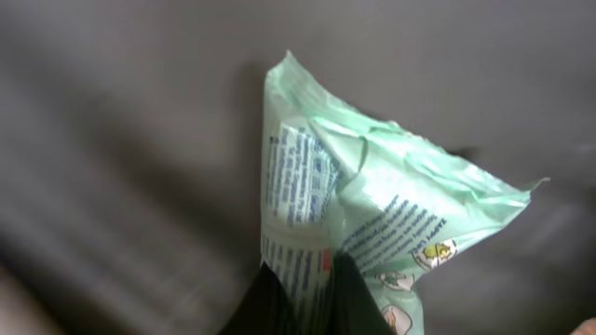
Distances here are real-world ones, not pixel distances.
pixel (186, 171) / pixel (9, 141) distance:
82 millimetres
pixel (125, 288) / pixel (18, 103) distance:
99 millimetres
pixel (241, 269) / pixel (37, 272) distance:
102 millimetres
